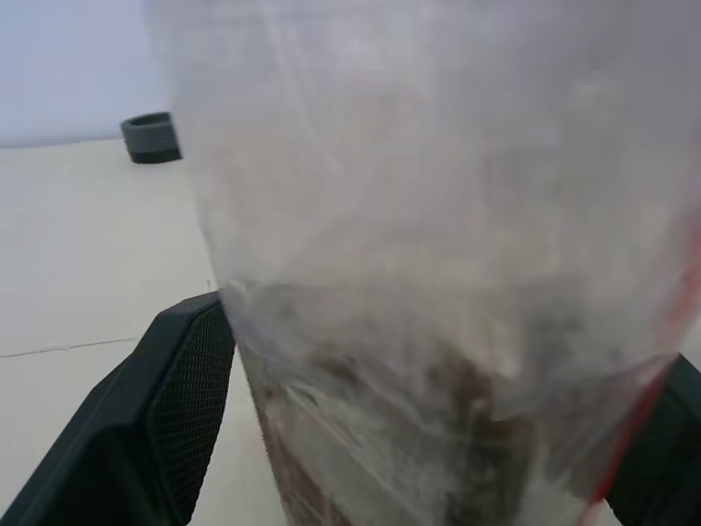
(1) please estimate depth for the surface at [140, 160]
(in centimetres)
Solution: 37.9 centimetres
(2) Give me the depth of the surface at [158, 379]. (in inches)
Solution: 2.4 inches
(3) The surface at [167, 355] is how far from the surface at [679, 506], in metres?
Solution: 0.087 metres
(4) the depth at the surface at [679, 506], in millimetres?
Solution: 71 millimetres
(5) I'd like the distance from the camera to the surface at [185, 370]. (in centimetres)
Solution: 6.9 centimetres
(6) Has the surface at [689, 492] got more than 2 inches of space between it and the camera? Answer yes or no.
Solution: yes
